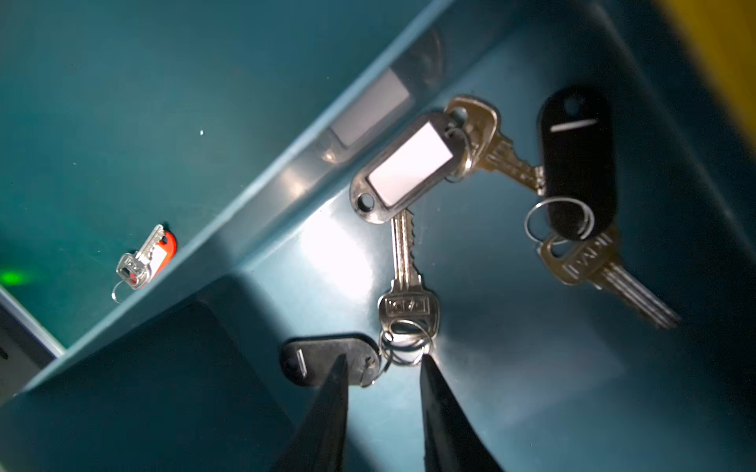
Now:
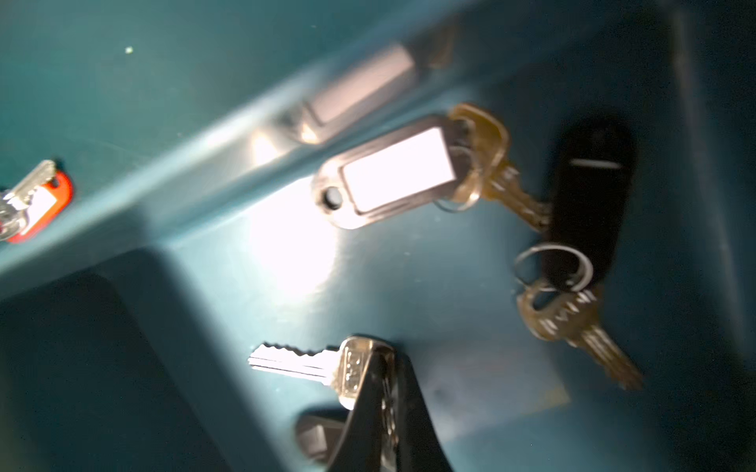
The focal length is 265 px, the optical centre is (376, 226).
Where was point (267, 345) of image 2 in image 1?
[323, 338]
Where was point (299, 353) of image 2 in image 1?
[350, 340]
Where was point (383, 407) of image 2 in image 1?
moved
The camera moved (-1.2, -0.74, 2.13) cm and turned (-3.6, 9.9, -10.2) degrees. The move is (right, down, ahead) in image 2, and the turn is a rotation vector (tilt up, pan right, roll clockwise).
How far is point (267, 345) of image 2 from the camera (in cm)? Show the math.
Match in image 1: (323, 338)
Lens distortion: small, but non-square pixels can throw off triangulation
Estimated depth ≈ 9.6 cm
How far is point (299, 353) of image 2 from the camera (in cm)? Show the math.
Match in image 1: (350, 340)
Lens distortion: small, but non-square pixels can throw off triangulation
Estimated depth ≈ 9.6 cm
